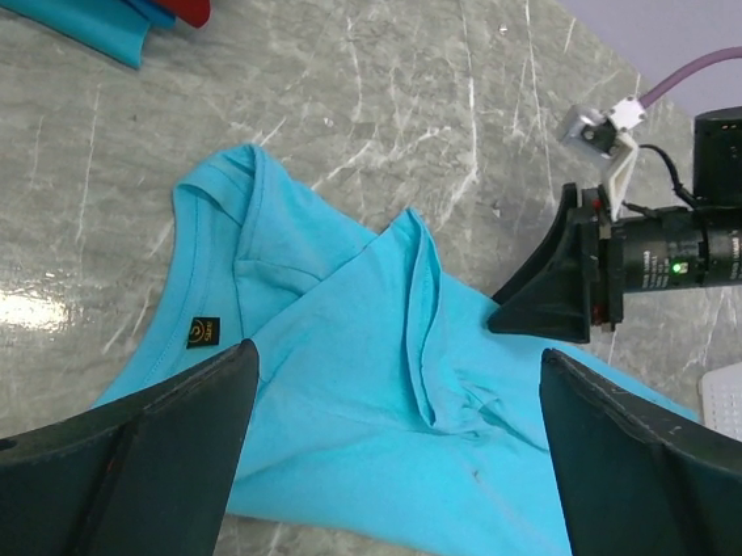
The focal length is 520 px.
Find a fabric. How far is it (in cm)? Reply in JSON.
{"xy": [397, 432], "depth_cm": 36.6}
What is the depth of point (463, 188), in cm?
44.7
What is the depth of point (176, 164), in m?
0.297
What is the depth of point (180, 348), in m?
0.281
